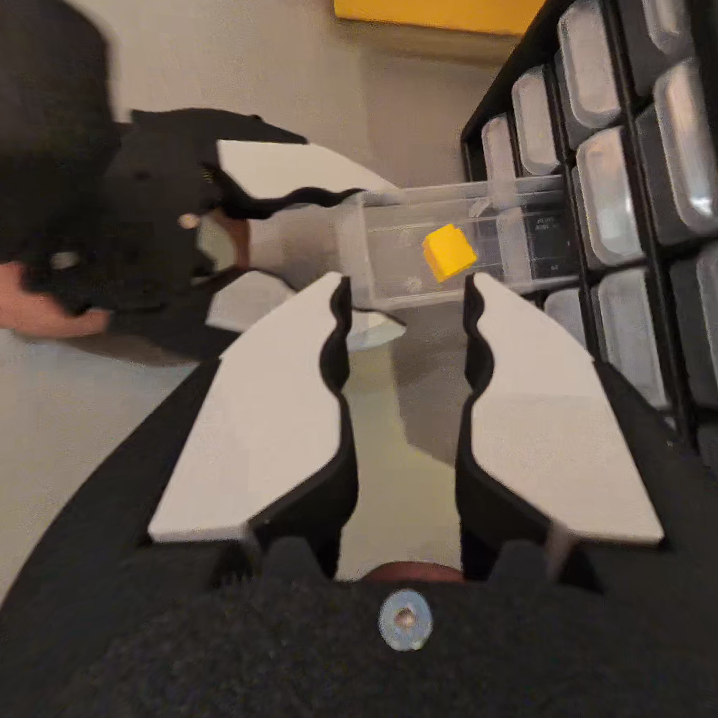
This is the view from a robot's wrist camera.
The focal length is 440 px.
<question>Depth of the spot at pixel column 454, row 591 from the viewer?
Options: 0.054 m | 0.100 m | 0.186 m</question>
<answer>0.054 m</answer>
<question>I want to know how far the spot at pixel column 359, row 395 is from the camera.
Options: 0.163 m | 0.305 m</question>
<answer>0.305 m</answer>
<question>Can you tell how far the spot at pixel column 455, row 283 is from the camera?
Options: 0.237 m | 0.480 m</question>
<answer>0.237 m</answer>
